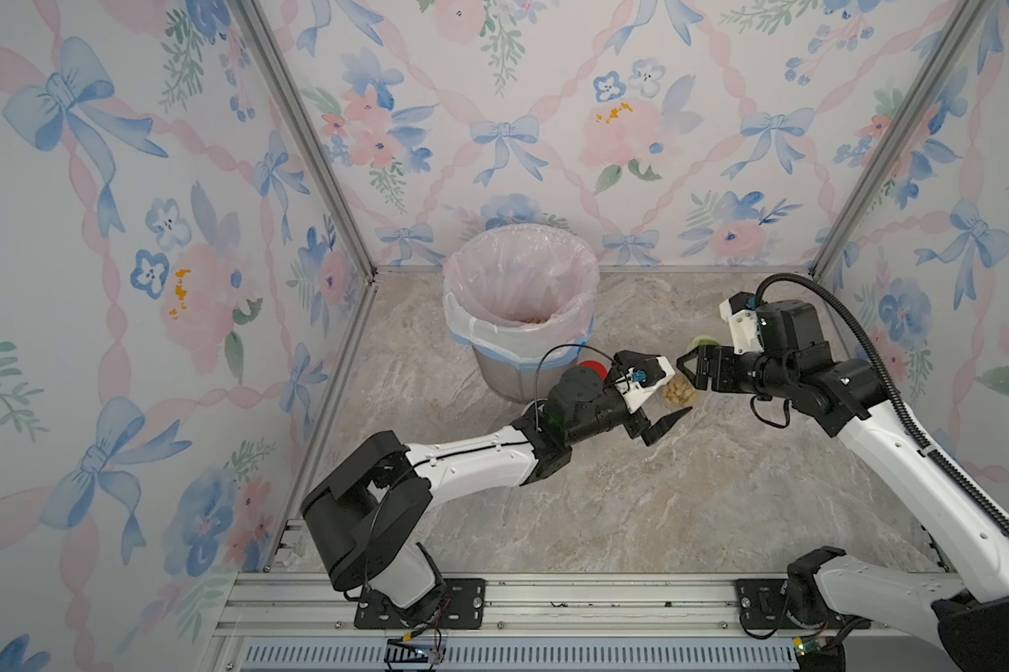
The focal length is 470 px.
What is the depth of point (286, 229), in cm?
92.1
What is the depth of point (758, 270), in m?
1.257
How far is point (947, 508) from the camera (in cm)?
43.3
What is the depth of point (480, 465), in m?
0.533
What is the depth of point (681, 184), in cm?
107.8
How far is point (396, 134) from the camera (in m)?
0.980
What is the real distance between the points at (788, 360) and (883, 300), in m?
0.638
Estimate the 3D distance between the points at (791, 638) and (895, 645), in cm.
16.1
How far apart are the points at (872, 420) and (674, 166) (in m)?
0.716
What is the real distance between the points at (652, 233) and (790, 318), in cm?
66.6
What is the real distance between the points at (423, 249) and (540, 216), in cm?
32.1
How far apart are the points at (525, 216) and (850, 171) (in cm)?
74.2
